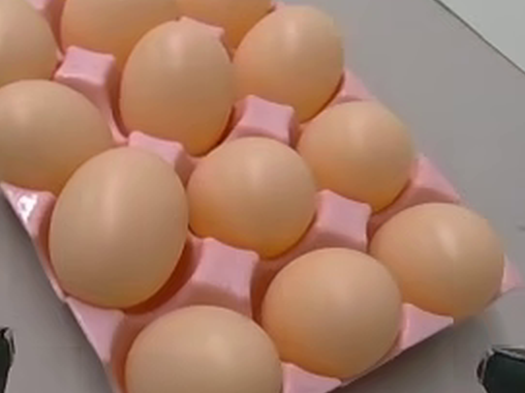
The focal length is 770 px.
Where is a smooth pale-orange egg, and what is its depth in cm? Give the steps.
Location: (202, 372)
Edges: (124, 376), (281, 376)
Size in pixels = 281 − 124 = 157 px
True size ≈ 4.2 cm
Depth = focal length × true size ÷ size in pixels = 770 × 4.2 ÷ 157 = 20.6 cm
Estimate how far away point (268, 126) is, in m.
0.262
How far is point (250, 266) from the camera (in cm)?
23.0
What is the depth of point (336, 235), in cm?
24.1
